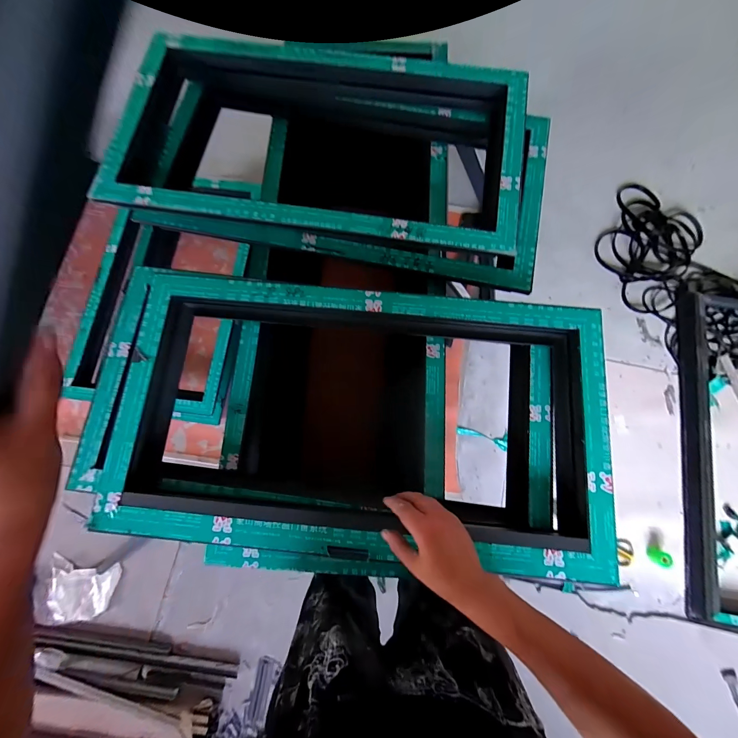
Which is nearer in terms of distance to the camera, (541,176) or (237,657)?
(541,176)

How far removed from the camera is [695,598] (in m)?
1.218

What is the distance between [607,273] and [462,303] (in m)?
1.388

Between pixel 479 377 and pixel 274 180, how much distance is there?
3.595 feet

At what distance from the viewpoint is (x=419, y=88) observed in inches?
31.15

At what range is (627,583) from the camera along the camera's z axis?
1.266 meters

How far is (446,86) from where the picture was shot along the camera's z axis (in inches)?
30.75

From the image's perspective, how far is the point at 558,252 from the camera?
1737mm

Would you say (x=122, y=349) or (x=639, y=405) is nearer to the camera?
(x=122, y=349)

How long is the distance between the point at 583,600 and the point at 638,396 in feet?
2.898

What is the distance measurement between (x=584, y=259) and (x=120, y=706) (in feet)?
8.751

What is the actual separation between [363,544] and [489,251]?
60.0cm

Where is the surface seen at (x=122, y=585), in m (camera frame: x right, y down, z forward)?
(-0.937, 0.823, 1.235)

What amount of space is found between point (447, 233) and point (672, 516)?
1514 millimetres

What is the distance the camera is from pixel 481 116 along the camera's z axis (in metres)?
0.801

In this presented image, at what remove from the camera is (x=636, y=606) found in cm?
123.8

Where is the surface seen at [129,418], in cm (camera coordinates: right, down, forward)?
(-43.4, 9.1, 59.0)

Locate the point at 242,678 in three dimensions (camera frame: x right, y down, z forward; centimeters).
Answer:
(-45.8, 112.1, 117.8)

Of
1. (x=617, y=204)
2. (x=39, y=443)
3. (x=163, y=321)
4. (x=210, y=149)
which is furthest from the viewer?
(x=617, y=204)

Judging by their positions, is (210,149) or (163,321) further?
(210,149)

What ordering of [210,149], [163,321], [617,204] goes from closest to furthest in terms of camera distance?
[163,321] < [210,149] < [617,204]

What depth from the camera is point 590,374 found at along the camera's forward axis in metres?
0.607

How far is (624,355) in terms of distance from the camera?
1509 mm
